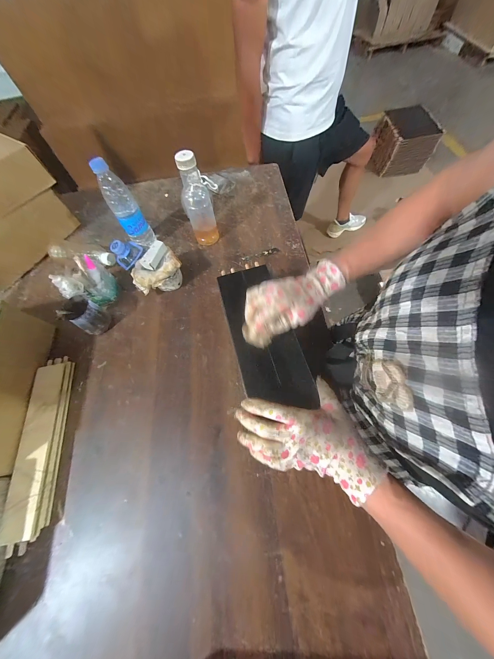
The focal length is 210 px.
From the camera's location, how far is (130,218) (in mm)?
535

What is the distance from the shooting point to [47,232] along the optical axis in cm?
61.0

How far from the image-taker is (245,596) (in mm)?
307

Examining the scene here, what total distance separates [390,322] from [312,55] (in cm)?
81.9

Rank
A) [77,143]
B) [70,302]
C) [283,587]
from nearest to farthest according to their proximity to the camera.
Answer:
[283,587] < [70,302] < [77,143]

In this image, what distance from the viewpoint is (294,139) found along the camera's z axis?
2.407 feet

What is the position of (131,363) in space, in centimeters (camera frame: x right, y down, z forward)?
(-25.2, 7.3, 46.4)

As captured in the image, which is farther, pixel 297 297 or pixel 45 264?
pixel 45 264

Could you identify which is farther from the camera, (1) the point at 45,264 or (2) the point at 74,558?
(1) the point at 45,264

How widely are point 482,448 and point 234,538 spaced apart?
35.5 cm

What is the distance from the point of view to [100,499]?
1.202ft

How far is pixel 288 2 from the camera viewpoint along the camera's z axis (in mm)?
542

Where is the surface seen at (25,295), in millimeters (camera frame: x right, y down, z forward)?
(-587, -90, 565)

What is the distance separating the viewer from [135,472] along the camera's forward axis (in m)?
0.384

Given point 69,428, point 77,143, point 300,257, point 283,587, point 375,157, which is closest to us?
point 283,587

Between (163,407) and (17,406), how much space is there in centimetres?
26.3

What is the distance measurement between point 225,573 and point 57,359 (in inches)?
19.85

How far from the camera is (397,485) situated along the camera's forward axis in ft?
0.775

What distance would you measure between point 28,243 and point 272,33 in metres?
0.922

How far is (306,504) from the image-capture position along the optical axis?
0.345 m

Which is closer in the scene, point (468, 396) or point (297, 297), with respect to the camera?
point (468, 396)

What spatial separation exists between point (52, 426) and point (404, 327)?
1.921 ft

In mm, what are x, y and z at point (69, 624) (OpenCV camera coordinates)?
(-249, 414, 299)
